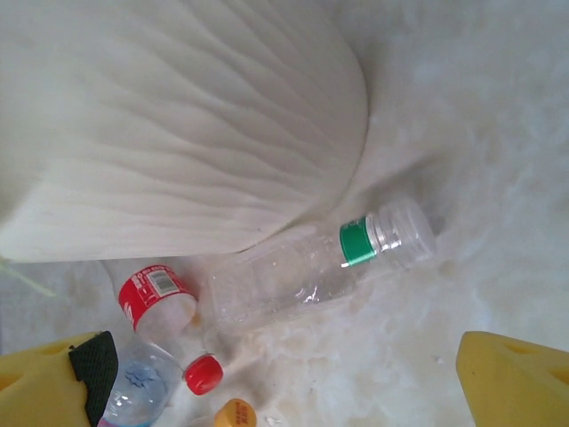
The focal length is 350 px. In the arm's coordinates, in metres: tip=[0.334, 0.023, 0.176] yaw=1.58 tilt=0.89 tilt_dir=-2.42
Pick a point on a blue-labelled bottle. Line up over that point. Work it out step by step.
Blue-labelled bottle: pixel (134, 391)
Spot straight below the gripper: (446, 308)
Offset right in the image ≈ -0.270 m
Offset up in the image ≈ -0.085 m
Image right, in the arm's axes = (cos(yaw), sin(yaw)) = (cos(1.58), sin(1.58)) = (-0.009, 1.000)
Image up, in the arm's axes = (-sin(yaw), cos(yaw)) = (-1.000, -0.009)
Move = offset right × image right + offset up × image up = -0.270 × (-0.009, 1.000) + (-0.085) × (-1.000, -0.009) = (0.087, -0.269) m
Target = tip + move = (0.334, 0.023) + (0.087, -0.269) = (0.421, -0.246) m
Distance to move = √(0.087² + (-0.269)²) = 0.283 m
Lined up before the move (within 0.02 m)? 0.283 ≥ 0.02, so no
